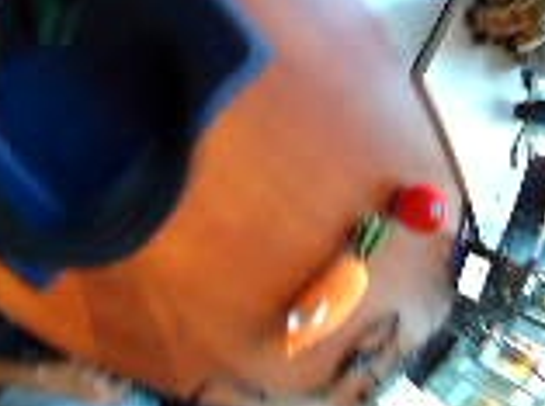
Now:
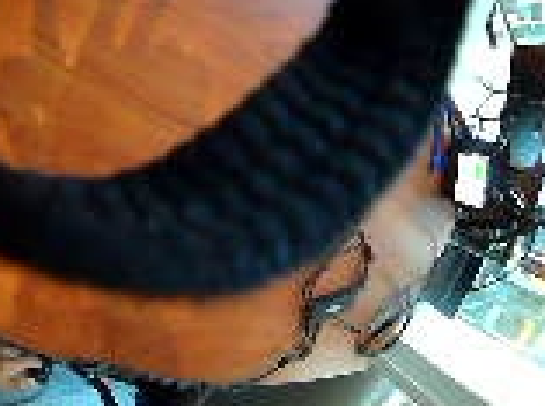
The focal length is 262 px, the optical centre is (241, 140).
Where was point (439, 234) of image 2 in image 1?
[436, 316]
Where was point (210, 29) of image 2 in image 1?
[354, 168]
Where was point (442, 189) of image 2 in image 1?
[450, 281]
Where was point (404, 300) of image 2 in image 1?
[401, 363]
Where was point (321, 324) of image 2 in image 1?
[346, 373]
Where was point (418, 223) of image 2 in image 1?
[427, 305]
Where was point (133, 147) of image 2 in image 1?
[291, 244]
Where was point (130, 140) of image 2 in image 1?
[290, 239]
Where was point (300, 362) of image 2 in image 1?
[320, 402]
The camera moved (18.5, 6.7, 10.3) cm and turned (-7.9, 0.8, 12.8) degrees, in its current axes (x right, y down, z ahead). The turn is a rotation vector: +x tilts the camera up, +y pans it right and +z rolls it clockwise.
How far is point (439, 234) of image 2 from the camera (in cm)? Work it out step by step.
In image 1: (436, 316)
Lens distortion: too large to triangulate
Depth by eye ≈ 50.4 cm
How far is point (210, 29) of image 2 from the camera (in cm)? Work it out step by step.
In image 1: (354, 168)
Lens distortion: too large to triangulate
Depth by eye ≈ 24.8 cm
